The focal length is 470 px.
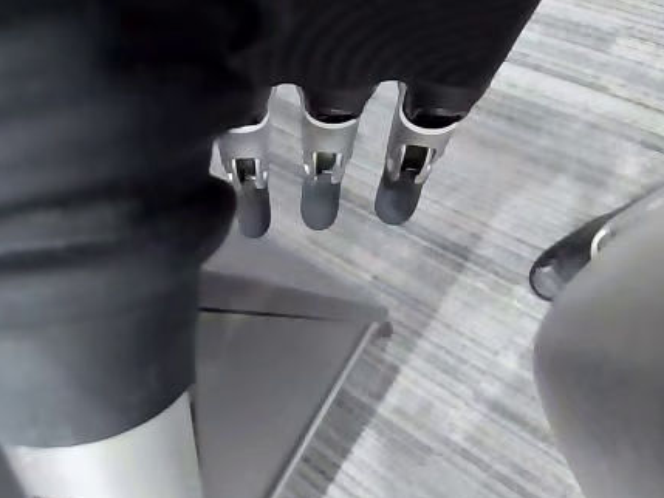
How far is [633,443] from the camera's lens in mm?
185

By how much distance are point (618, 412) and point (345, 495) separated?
20.27 inches

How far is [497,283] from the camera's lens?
58.3 cm

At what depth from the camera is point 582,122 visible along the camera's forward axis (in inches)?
22.64

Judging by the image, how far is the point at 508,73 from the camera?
616 mm

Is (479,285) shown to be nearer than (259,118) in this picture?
No

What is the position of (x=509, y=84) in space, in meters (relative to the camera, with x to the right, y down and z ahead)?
(0.221, -0.204, 0.614)

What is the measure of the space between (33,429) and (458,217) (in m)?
0.593

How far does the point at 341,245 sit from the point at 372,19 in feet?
1.961

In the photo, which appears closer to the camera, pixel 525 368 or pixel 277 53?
pixel 277 53

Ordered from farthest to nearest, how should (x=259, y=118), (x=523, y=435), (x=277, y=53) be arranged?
(x=523, y=435) → (x=259, y=118) → (x=277, y=53)

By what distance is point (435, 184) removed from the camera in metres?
0.632

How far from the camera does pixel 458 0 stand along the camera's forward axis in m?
0.075

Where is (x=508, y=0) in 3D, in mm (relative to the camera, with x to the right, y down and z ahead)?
(27, -38, 77)

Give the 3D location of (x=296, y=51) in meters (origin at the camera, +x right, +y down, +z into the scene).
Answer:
(-0.006, -0.031, 0.077)

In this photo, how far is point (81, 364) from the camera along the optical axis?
58 mm

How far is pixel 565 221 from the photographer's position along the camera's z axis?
0.566m

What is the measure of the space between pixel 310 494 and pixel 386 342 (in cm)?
24.7

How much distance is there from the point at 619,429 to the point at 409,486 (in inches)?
18.12

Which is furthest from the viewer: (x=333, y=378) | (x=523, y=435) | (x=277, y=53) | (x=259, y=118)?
(x=523, y=435)

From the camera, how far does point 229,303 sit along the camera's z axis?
21.5cm

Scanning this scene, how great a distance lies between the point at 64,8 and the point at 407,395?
61.6cm
